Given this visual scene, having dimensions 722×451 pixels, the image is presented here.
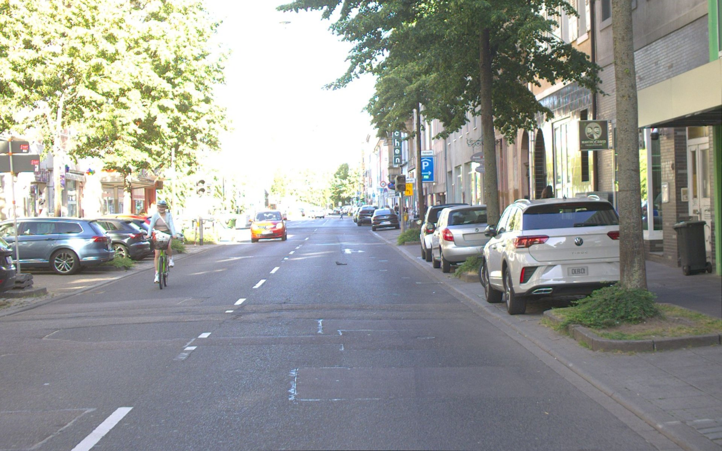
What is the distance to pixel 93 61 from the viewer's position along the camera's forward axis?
34.6 m

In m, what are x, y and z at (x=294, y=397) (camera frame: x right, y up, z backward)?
(-0.51, -1.38, -10.15)

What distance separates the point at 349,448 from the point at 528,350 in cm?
545

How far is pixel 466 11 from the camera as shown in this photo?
969 inches

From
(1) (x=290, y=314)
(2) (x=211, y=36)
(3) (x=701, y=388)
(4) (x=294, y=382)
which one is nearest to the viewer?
(3) (x=701, y=388)

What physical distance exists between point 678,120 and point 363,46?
8.54 m

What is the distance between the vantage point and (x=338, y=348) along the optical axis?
13.5 m

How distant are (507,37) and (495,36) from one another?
0.77m

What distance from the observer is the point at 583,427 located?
28.9 feet

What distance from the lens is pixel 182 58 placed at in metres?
44.6

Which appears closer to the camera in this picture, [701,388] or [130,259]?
[701,388]

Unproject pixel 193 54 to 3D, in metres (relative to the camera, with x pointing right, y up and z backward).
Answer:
(-5.80, 5.79, -45.19)

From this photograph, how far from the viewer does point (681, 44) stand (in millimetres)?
24629

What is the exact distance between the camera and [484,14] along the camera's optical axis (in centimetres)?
2366

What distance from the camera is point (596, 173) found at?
111 ft

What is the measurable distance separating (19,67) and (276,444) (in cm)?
1789

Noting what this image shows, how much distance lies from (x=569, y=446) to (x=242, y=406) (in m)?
2.76

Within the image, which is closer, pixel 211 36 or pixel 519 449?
pixel 519 449

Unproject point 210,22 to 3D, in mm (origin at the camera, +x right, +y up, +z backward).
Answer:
(-5309, 7065, -46095)

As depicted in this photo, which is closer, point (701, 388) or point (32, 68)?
point (701, 388)

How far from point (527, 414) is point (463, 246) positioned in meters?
19.8

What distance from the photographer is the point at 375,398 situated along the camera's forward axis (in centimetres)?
1017

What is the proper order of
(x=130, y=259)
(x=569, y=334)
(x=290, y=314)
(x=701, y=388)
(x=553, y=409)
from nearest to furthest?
(x=553, y=409), (x=701, y=388), (x=569, y=334), (x=290, y=314), (x=130, y=259)
